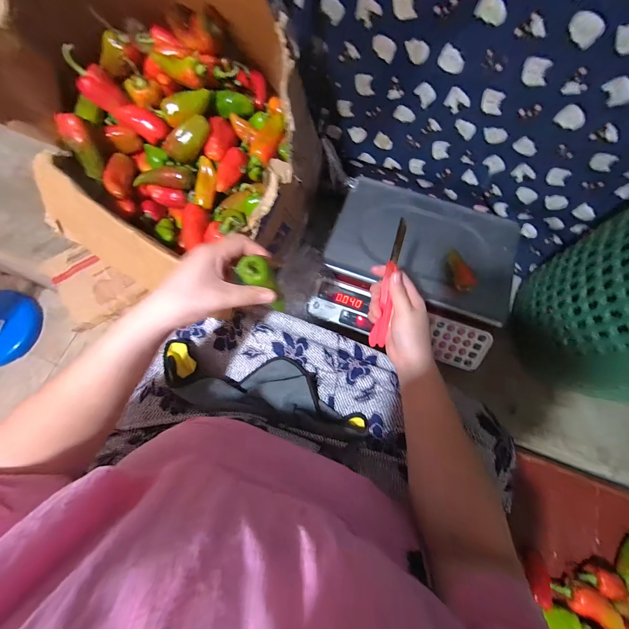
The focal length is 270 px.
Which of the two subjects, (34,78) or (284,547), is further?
(34,78)

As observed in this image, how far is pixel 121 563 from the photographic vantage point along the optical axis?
163 millimetres

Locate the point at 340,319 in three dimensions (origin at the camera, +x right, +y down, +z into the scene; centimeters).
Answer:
(5.1, 1.0, 53.8)

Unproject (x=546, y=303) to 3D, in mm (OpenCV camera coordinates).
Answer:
(408, -20, 482)

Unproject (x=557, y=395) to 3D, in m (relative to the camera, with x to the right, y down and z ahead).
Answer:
(0.456, 0.152, 0.515)

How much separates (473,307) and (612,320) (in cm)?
16.8

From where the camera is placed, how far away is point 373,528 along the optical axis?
28.4 centimetres

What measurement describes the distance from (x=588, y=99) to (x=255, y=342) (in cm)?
58.9

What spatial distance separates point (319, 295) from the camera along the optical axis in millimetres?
529

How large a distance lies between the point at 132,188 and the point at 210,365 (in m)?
0.306

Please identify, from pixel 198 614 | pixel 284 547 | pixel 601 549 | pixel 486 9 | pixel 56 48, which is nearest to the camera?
pixel 198 614

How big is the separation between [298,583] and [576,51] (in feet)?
2.029

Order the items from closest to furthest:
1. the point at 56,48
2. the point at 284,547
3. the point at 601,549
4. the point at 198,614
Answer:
1. the point at 198,614
2. the point at 284,547
3. the point at 56,48
4. the point at 601,549

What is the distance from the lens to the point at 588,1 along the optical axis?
30.1 cm

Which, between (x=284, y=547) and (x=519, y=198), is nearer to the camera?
(x=284, y=547)

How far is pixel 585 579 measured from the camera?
0.427 m

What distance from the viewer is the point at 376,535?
0.275 m

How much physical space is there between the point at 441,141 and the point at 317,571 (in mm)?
606

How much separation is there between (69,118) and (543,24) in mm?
604

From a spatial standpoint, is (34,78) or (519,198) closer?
(34,78)

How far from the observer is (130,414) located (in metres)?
0.419

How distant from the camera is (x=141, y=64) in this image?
40.3 centimetres

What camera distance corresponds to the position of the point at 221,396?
429 mm
